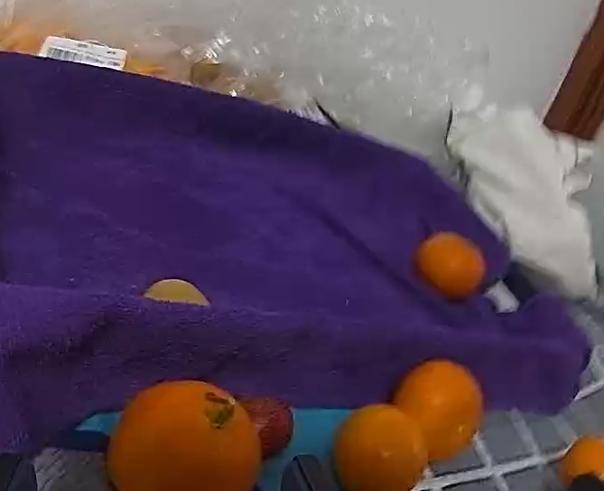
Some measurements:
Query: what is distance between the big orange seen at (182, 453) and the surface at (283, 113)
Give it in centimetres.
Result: Roughly 27.9 cm
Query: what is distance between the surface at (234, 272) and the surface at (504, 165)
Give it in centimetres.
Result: Roughly 33.0 cm
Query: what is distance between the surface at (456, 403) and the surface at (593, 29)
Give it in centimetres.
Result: Roughly 69.8 cm
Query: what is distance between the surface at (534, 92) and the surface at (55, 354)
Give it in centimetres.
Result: Roughly 74.0 cm
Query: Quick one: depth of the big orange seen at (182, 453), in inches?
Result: Roughly 5.1 in
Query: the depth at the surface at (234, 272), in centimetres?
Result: Roughly 24.8 cm
